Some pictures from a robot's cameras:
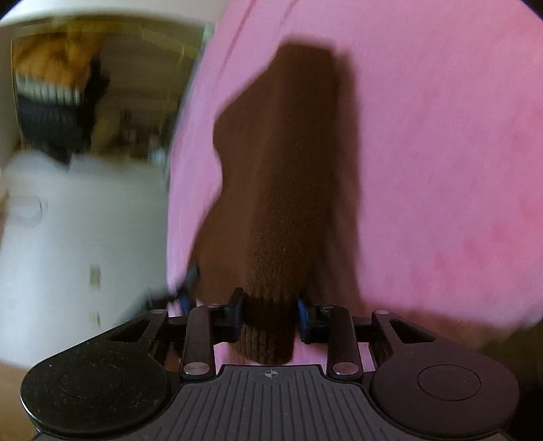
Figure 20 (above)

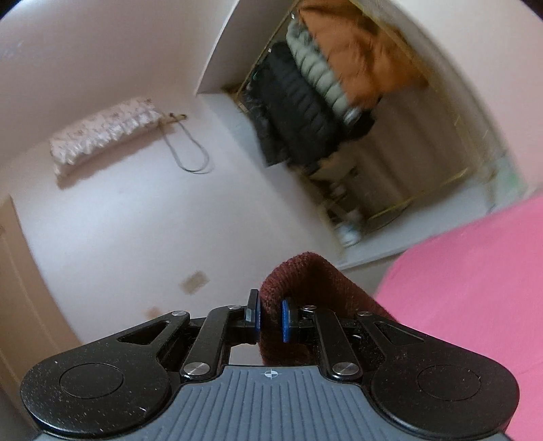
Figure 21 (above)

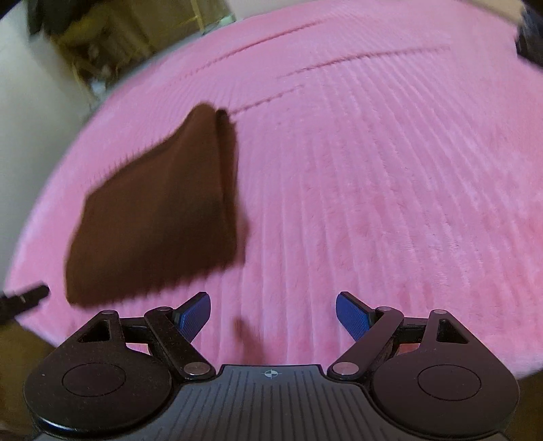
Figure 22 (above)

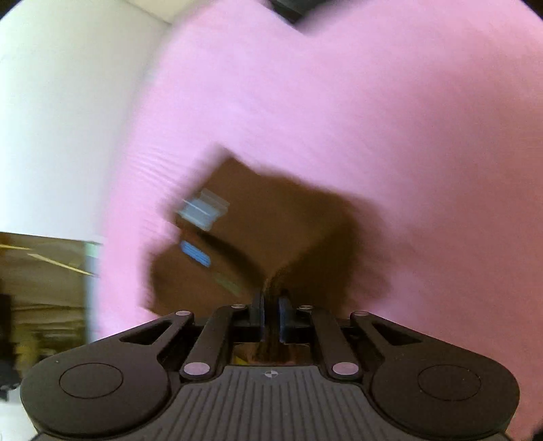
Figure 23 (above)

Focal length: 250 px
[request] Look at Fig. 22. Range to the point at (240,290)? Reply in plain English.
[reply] 0.199 m, roughly.
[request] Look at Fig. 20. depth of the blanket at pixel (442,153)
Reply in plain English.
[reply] Around 0.124 m.
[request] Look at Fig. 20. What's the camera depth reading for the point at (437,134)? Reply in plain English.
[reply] It's 0.126 m away.
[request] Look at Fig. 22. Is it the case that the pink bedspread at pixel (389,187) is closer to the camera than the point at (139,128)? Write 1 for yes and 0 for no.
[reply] 1
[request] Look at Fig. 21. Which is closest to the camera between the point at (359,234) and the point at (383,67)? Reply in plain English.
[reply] The nearer one is the point at (383,67).
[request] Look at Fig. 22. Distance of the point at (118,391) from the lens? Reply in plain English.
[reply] It's 0.043 m away.
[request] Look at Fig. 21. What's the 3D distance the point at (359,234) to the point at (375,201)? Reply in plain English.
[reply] Close to 0.312 m.
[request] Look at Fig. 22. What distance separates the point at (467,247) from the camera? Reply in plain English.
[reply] 0.145 m.
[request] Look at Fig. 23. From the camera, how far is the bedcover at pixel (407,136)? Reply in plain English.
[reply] It's about 0.233 m away.
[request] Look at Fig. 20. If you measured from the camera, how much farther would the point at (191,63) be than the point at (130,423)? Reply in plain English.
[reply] 1.381 m more distance.
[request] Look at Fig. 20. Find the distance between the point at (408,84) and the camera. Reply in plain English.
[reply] 0.141 m, roughly.
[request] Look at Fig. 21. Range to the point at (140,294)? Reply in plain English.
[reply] Estimated at 1.436 m.
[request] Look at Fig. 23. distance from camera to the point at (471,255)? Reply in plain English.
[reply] Looks like 0.181 m.
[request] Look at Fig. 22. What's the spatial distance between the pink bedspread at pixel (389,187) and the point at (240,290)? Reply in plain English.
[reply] It's about 0.152 m.
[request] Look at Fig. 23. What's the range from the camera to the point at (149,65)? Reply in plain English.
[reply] Depth: 0.869 m.
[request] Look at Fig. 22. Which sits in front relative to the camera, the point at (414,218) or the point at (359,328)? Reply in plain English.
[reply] I'd say the point at (359,328).
